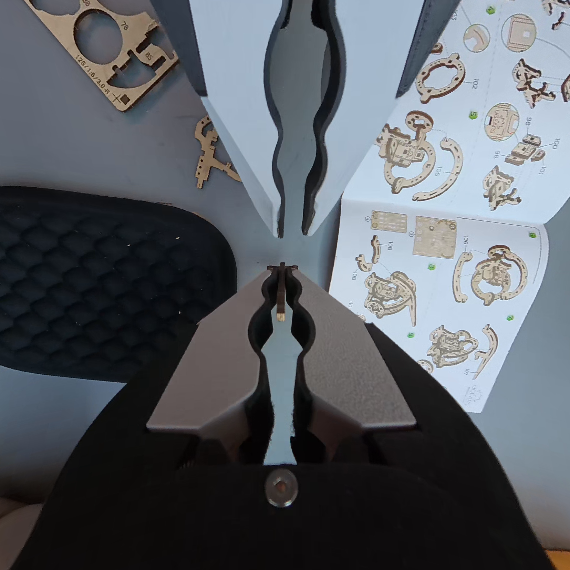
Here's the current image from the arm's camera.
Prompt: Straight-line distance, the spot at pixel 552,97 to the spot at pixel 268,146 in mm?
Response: Approx. 182 millimetres

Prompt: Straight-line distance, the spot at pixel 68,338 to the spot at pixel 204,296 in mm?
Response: Approx. 97 millimetres

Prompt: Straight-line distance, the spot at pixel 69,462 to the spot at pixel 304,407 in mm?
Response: Approx. 52 millimetres

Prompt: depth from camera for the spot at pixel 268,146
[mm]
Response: Approx. 99 millimetres

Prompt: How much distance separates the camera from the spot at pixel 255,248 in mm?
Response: Approx. 193 millimetres

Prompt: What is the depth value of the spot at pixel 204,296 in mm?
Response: Approx. 183 millimetres

